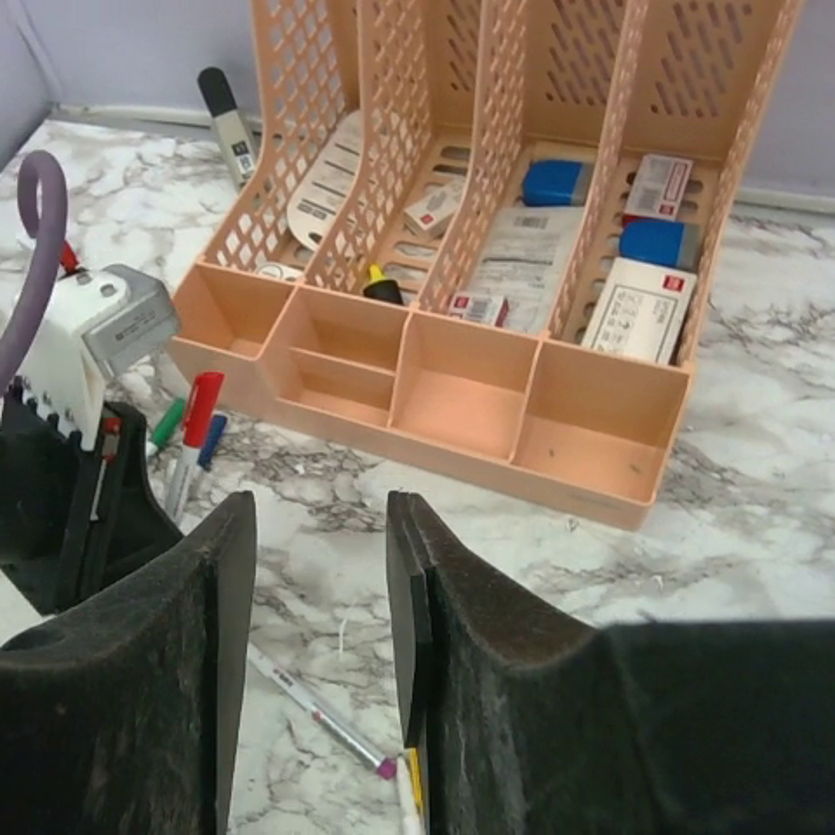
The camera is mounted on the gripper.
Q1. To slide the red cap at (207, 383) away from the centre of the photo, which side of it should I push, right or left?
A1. right

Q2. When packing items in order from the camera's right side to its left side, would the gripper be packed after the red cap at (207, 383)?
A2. no

